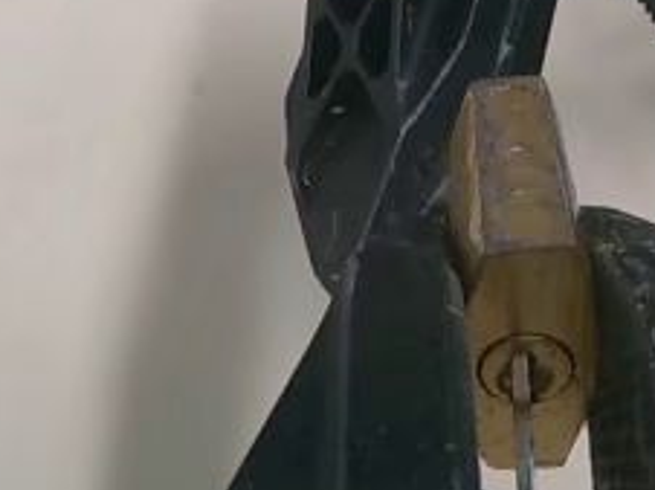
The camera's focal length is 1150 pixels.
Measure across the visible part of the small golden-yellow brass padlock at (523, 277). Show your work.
True size ≈ 3.5 cm
Edge pixels: (498, 80), (548, 466)
Size in the image = √((548 − 498)² + (466 − 80)²) = 389 px
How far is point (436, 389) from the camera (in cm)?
7.2
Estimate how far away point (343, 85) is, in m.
0.12
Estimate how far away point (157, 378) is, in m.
0.28
